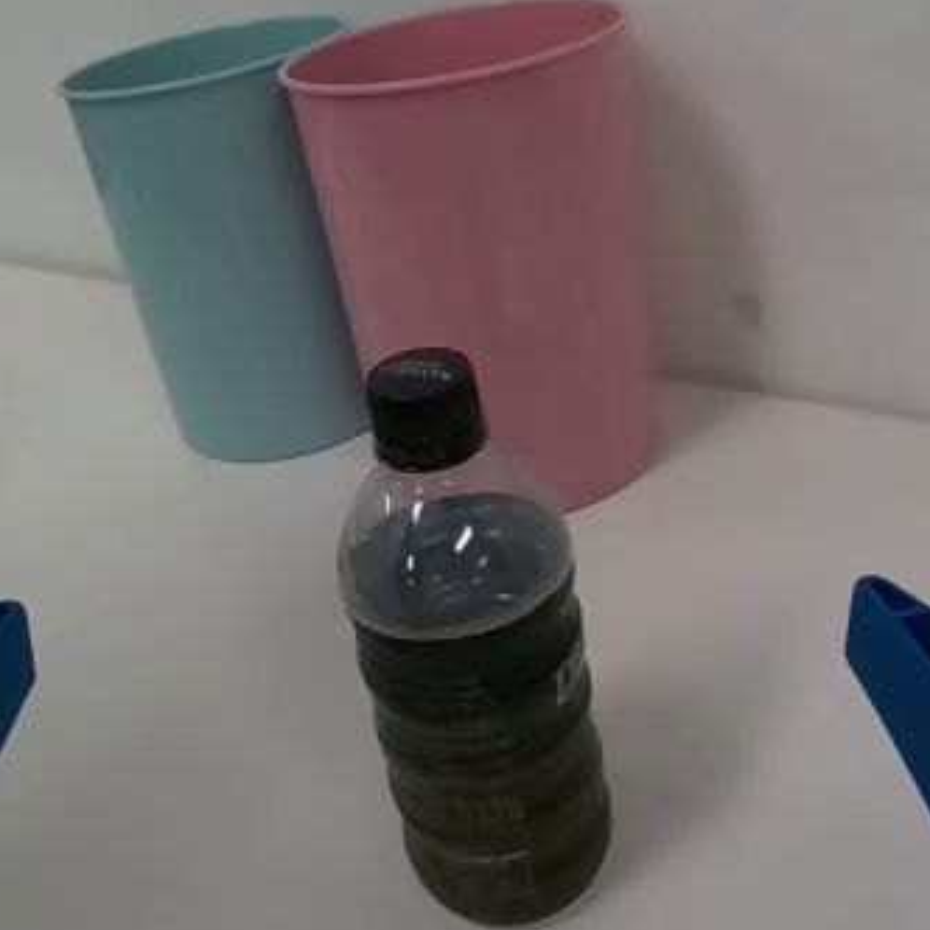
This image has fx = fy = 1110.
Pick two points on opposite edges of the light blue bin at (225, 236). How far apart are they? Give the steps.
Physical span ~ 26.2 cm
Edge pixels: (201, 31), (225, 461)
Span in the image = sqrt((225 - 201)**2 + (461 - 31)**2) = 431 px
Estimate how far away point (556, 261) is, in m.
0.479
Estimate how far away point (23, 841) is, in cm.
40.7
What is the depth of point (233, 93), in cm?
53.4
